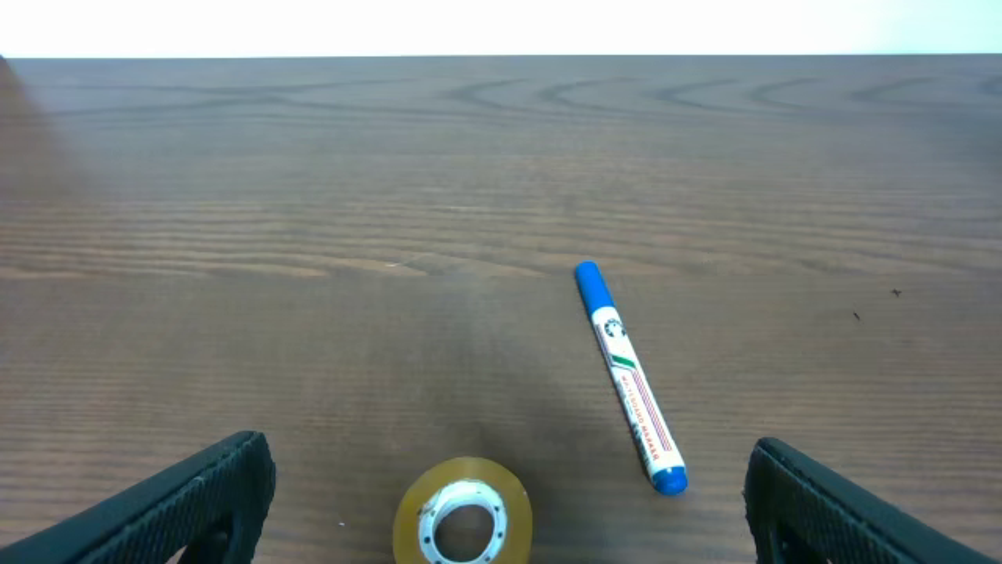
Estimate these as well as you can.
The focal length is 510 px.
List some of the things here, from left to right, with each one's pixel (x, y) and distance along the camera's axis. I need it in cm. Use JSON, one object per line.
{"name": "yellow tape roll", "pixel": [456, 483], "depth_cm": 21.5}
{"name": "blue and white marker", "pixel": [663, 461], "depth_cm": 22.4}

